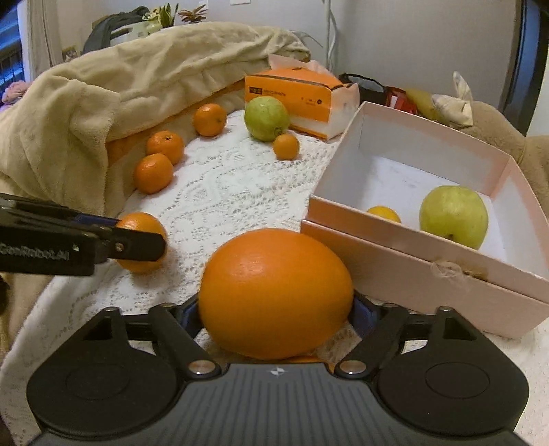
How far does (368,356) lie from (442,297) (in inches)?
4.15

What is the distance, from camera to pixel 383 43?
1211 mm

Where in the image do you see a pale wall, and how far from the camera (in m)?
(411, 37), 1.101 m

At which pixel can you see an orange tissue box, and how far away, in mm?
(302, 96), 296 mm

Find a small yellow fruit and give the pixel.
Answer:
(384,213)

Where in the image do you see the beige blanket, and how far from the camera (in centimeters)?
(137, 79), 25.6 centimeters

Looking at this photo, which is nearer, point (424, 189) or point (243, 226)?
point (243, 226)

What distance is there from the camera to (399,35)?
1.126 meters

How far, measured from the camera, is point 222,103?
0.388 m

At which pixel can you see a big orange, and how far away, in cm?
(275,293), 9.4 cm

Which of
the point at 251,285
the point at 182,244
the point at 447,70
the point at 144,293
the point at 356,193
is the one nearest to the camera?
the point at 251,285

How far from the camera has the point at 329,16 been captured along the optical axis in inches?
44.36

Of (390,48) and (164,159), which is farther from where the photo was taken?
(390,48)

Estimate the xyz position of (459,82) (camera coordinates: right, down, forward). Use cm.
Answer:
(25.0, -20.3, 24.0)

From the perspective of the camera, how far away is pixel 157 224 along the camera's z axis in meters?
0.166

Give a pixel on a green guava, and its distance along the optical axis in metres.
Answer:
[453,215], 0.150 metres

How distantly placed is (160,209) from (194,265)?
0.083m

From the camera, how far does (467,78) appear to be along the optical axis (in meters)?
1.112

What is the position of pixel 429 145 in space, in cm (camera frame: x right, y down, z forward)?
(17.4, -9.8, 24.5)

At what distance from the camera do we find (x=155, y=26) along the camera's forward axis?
1393 mm

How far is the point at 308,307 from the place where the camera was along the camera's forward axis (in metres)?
0.095

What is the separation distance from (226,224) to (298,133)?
187 millimetres

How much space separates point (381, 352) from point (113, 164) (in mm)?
293
